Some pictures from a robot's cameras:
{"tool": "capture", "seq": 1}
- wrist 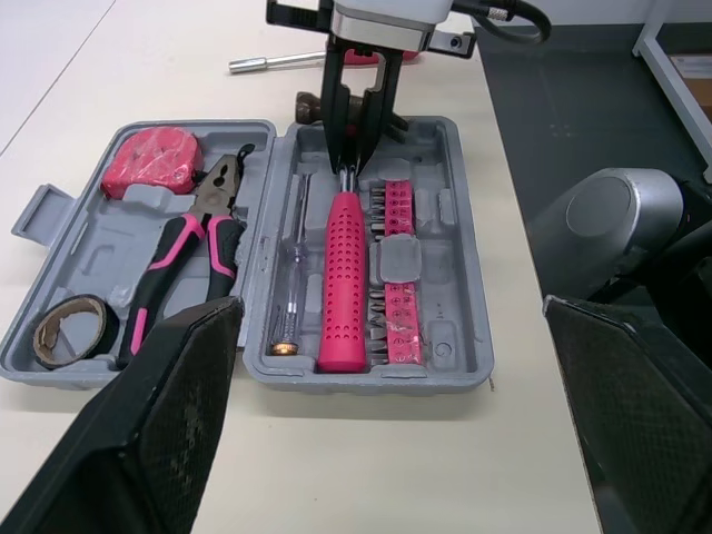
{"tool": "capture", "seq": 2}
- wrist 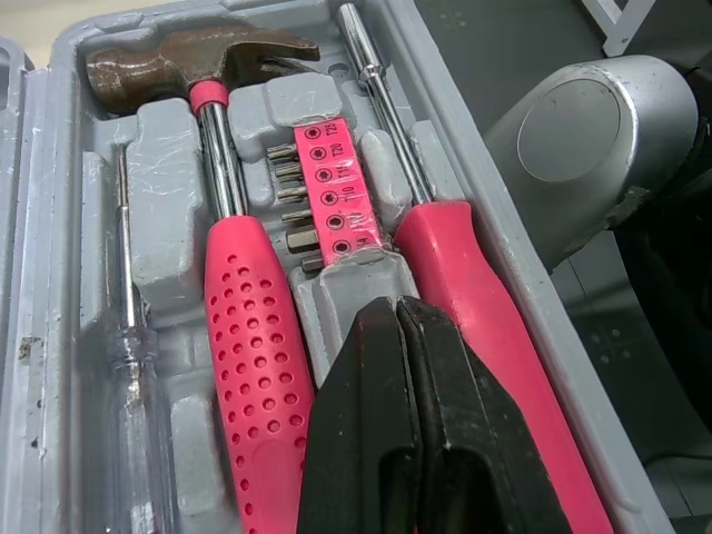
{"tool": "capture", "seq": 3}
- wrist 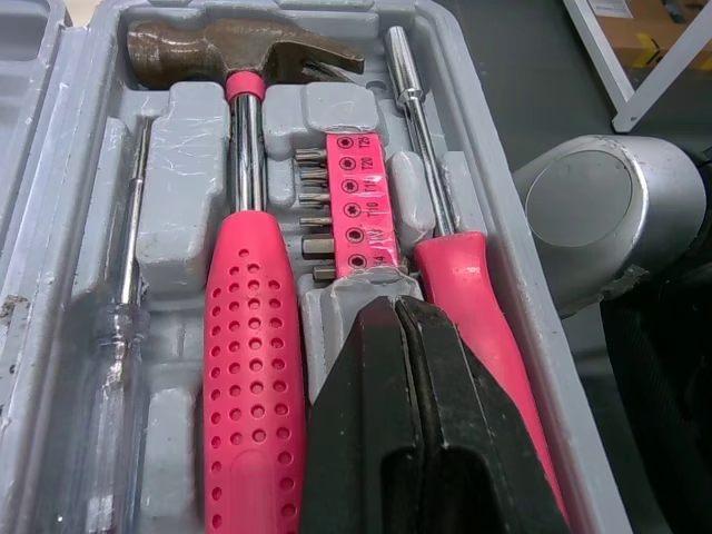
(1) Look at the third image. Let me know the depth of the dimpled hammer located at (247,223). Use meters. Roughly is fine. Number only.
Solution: 0.10
